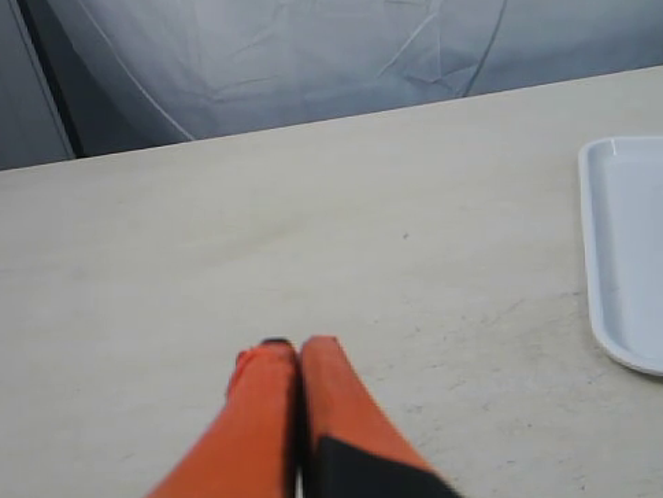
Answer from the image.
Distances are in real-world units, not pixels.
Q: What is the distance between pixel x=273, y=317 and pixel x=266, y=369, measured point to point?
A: 13.5 in.
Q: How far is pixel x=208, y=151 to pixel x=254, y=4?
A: 6.7 in.
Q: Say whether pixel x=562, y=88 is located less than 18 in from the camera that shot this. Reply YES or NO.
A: NO.
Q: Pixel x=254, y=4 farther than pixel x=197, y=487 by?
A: 25.1 in.
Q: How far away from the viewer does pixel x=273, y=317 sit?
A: 17.5 in.
